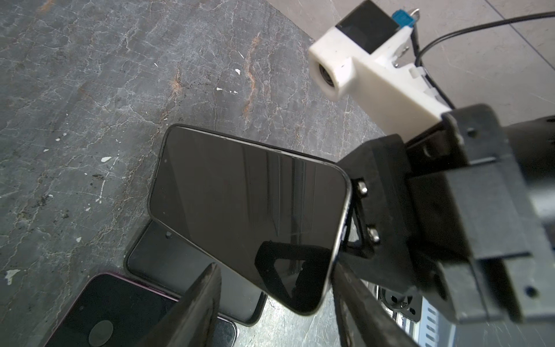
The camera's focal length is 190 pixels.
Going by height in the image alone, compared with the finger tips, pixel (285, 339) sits lower.
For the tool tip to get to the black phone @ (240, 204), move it 0.8 inches left, 0.6 inches up and 1.4 inches forward.
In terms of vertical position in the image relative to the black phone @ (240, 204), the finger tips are further down.
